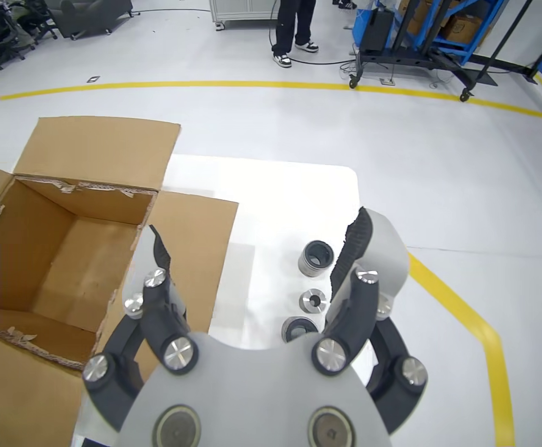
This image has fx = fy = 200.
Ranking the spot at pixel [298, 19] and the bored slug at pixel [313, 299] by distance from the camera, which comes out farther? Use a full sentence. Between the spot at pixel [298, 19] and the bored slug at pixel [313, 299], the one lying at greater depth is the spot at pixel [298, 19].
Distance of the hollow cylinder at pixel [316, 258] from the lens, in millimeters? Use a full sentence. The hollow cylinder at pixel [316, 258] appears at a camera distance of 358 millimeters.
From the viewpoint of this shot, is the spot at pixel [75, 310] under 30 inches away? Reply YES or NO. YES
